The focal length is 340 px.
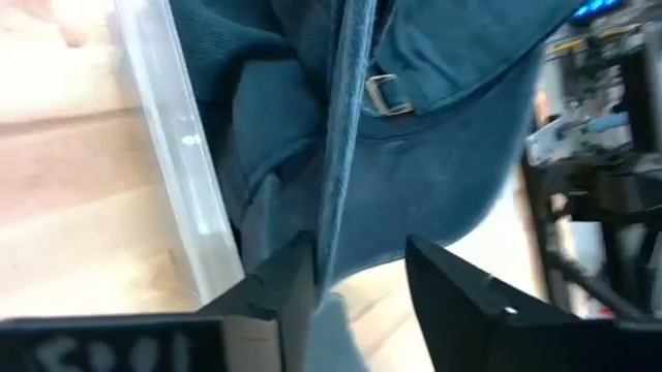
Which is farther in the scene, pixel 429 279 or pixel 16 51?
pixel 16 51

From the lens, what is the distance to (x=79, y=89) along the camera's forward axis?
0.19 meters

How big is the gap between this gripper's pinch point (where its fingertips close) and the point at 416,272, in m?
0.02

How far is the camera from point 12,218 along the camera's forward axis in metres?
0.17

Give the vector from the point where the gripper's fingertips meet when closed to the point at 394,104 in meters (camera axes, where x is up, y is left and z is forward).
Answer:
(0.063, -0.022, 0.066)

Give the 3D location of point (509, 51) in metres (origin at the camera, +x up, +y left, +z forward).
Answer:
(0.069, -0.088, 0.166)

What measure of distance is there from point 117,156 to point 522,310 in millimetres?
224

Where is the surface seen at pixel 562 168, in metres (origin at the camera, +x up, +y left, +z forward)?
(0.033, -0.367, 0.533)

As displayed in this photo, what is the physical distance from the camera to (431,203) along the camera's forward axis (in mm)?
185

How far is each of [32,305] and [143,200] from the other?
0.07 m

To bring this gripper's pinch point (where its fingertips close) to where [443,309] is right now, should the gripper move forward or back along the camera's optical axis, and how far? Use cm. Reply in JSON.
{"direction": "back", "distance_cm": 3.1}

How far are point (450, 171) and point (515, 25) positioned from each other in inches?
3.08

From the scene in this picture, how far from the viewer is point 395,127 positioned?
180 millimetres

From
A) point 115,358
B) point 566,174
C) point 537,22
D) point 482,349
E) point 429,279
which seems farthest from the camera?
point 566,174

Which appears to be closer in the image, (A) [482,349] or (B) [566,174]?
(A) [482,349]

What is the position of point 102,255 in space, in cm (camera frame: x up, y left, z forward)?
(-3.9, 13.7, 19.6)

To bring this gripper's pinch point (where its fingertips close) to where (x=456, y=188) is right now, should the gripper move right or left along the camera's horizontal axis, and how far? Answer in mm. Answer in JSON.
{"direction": "right", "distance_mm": 57}

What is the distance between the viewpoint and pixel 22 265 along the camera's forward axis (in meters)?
0.17

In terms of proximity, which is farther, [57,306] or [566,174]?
[566,174]

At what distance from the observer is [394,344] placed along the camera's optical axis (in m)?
0.35

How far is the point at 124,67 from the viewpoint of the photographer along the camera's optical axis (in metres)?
0.21

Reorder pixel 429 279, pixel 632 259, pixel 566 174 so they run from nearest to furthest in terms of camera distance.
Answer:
pixel 429 279, pixel 566 174, pixel 632 259

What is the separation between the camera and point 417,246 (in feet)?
0.31

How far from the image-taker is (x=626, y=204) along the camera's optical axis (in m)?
0.47

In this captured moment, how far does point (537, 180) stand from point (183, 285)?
0.56 metres

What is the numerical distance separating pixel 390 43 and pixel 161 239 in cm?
18.3
